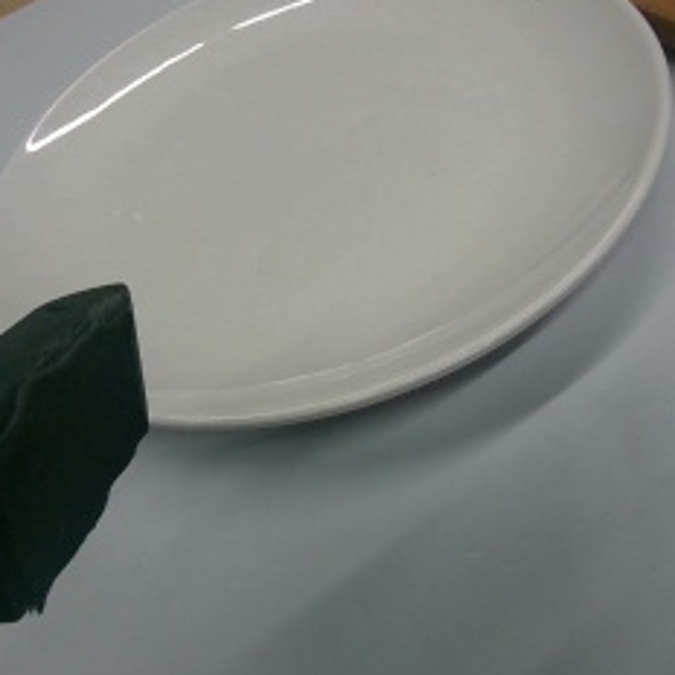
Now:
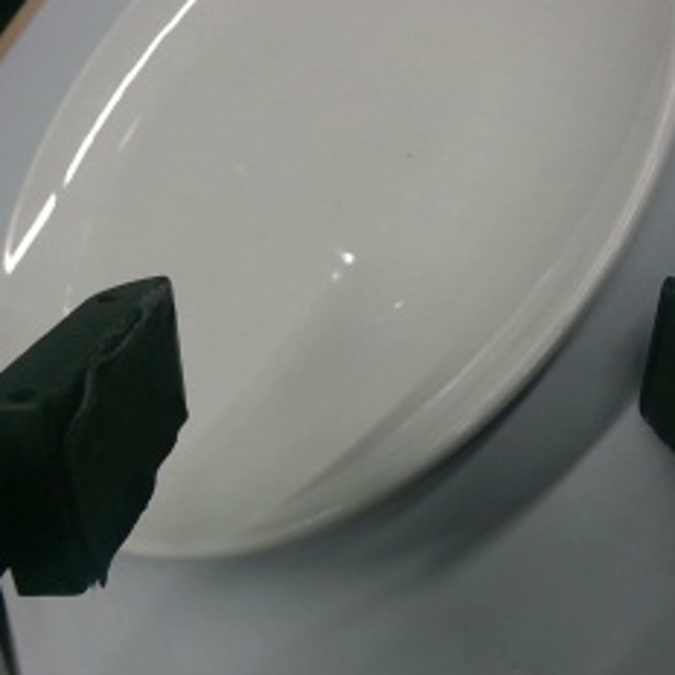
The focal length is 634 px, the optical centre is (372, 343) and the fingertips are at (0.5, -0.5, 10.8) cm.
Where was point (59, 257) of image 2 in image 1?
[51, 203]
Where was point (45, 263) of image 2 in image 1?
[33, 204]
